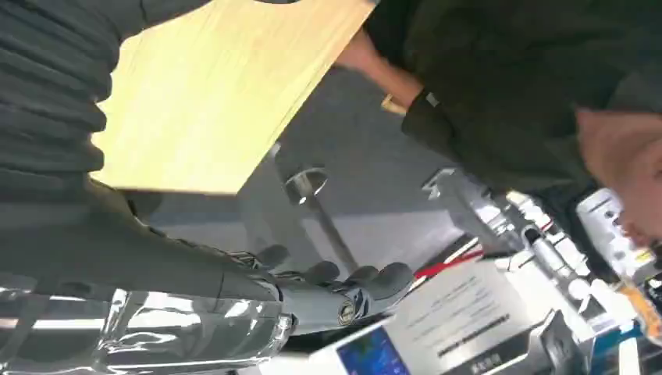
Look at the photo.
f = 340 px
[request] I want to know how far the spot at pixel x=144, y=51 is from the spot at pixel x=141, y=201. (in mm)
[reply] ~1527 mm.
